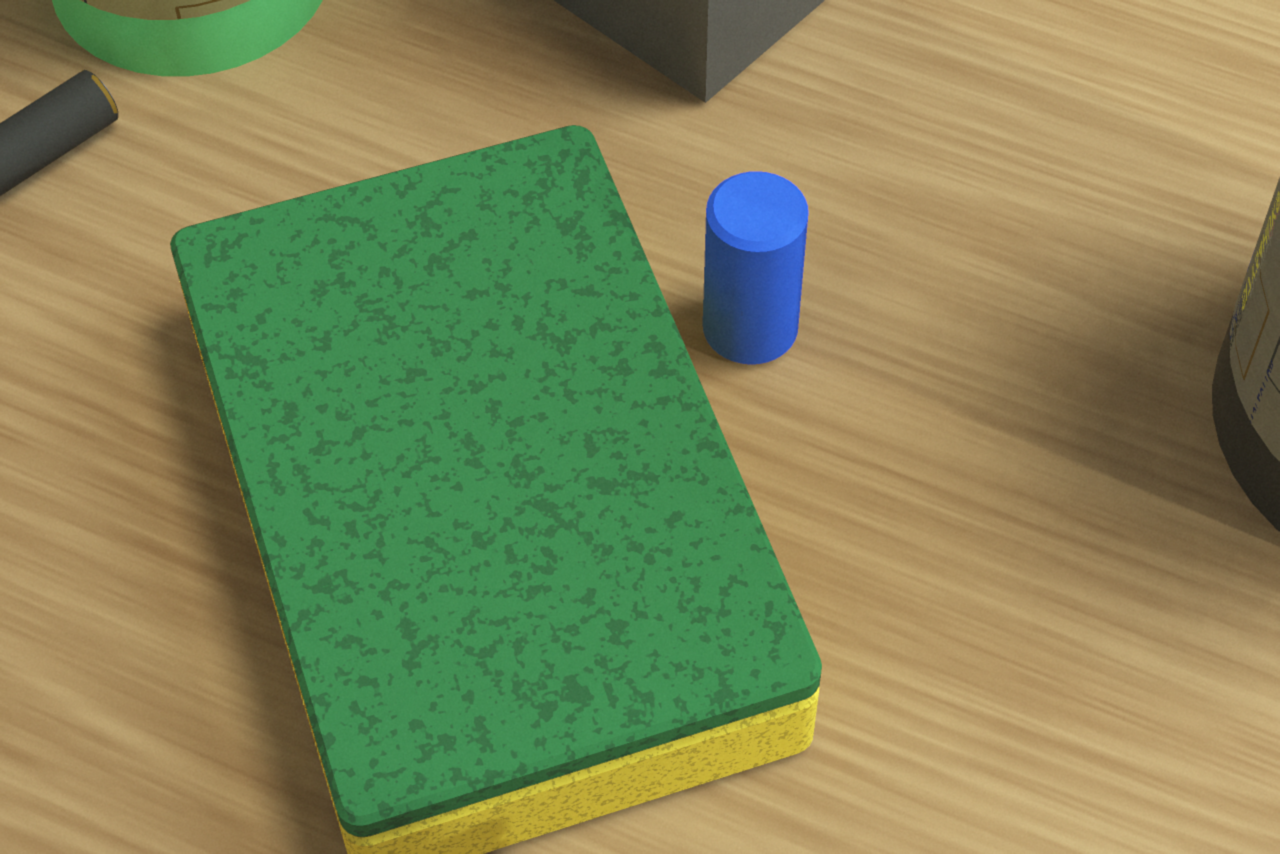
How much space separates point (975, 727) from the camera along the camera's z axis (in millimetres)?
360

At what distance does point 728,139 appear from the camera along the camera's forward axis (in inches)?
16.70

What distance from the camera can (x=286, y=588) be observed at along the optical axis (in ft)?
1.14

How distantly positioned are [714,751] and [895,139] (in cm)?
13.1

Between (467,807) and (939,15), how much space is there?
0.608ft

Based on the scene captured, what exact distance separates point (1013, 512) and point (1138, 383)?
0.111 feet

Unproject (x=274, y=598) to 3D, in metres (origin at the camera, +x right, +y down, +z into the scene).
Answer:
(-0.053, 0.025, 0.346)

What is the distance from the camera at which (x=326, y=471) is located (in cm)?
35.7

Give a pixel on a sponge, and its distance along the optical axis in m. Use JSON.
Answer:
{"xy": [492, 501], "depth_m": 0.354}

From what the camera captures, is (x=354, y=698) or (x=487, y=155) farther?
(x=487, y=155)

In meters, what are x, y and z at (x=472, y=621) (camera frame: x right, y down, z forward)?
(-0.024, 0.028, 0.343)

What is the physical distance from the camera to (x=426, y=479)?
356mm

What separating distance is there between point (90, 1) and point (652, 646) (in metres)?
0.17

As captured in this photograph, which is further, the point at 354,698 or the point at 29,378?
the point at 29,378

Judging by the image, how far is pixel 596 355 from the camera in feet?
1.21

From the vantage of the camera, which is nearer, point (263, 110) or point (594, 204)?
point (594, 204)

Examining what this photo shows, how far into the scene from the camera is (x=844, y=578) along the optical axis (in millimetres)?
375

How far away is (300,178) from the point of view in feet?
1.38
